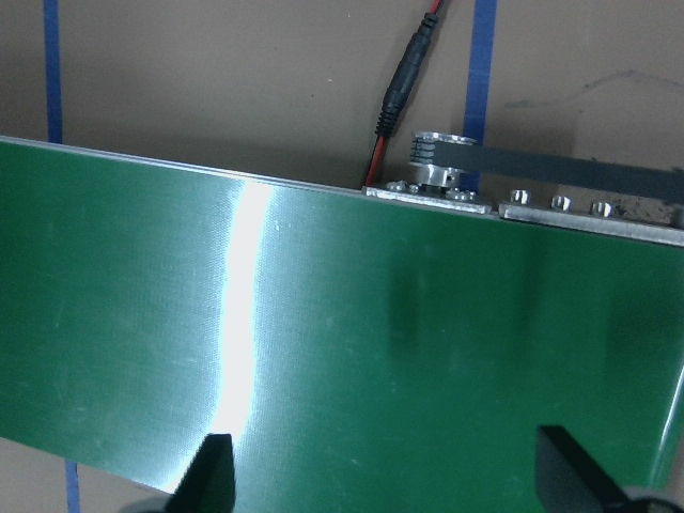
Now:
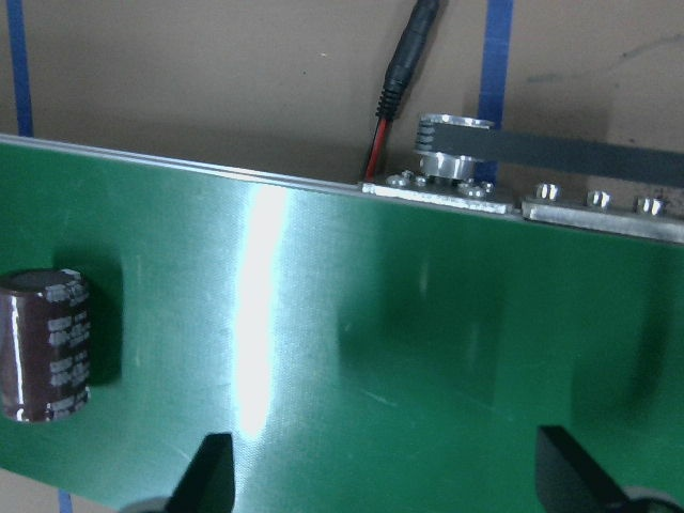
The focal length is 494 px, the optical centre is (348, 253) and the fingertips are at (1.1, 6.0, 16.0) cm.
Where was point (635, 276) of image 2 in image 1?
[591, 265]
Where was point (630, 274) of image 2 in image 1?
[586, 263]
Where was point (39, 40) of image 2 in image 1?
[72, 60]
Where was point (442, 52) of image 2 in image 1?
[433, 81]
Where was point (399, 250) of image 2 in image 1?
[395, 244]
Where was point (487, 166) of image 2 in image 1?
[471, 176]
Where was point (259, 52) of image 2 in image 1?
[272, 77]
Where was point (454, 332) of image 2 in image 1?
[439, 318]
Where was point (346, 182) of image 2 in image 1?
[350, 187]
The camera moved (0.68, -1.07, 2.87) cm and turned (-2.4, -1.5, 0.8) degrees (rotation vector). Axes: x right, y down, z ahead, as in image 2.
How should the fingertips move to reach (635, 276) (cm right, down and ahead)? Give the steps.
Match in image 1: (591, 265)
Lens distortion: small
Without the rotation = (591, 265) rotated by (2.4, 1.5, -0.8) degrees = (607, 241)
Shift in y = 241 - 276 = -35 px
Pixels from centre = 241 - 253 = -12 px
Depth = (focal length * move down - pixels from centre * move ahead) / shift = (494 * (-1.07) - (-12) * 2.87) / (-35) = (-528.58 - (-34.44)) / (-35) = -494.14 / (-35) = 14.1 cm
Right of the camera = (x - centre x) * depth / focal length = (635 - 348) * 14.1 / 494 = 8.2 cm
Down from the camera = (y - centre y) * depth / focal length = (276 - 253) * 14.1 / 494 = 0.7 cm
Offset = (right, down, depth) - fingertips = (8.2, 0.7, 14.1) - (1.1, 6.0, 16.0) = (7.1, -5.3, -1.9) cm
Would the fingertips close on that exact spot? no
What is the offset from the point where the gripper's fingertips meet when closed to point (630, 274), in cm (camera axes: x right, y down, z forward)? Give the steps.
Match in image 1: (586, 263)
Lens distortion: small
Without the rotation = (586, 263) rotated by (2.4, 1.5, -0.8) degrees = (602, 239)
Shift in y = 239 - 274 = -35 px
Pixels from centre = 239 - 253 = -14 px
Depth = (focal length * move down - pixels from centre * move ahead) / shift = (494 * (-1.07) - (-14) * 2.87) / (-35) = (-528.58 - (-40.18)) / (-35) = -488.4 / (-35) = 14.0 cm
Right of the camera = (x - centre x) * depth / focal length = (630 - 348) * 14.0 / 494 = 8.0 cm
Down from the camera = (y - centre y) * depth / focal length = (274 - 253) * 14.0 / 494 = 0.6 cm
Offset = (right, down, depth) - fingertips = (8.0, 0.6, 14.0) - (1.1, 6.0, 16.0) = (6.9, -5.4, -2.0) cm
Would the fingertips close on that exact spot? no
